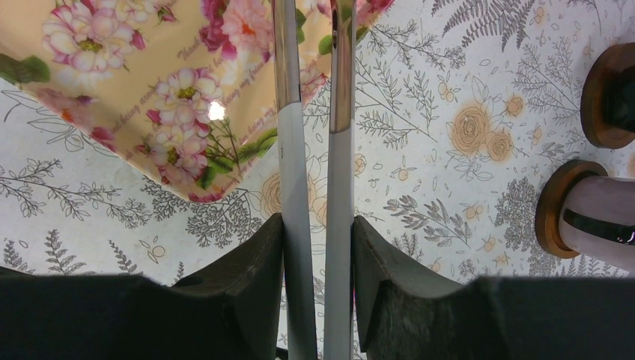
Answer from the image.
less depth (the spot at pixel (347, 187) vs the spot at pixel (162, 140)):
the spot at pixel (347, 187)
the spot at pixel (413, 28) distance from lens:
9.5 inches
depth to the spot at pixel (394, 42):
9.4 inches
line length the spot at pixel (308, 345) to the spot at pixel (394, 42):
8.3 inches
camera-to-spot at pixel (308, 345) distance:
4.9 inches
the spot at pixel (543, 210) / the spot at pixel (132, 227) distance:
14.6 inches
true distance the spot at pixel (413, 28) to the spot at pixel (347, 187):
6.8 inches
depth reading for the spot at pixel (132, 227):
7.7 inches
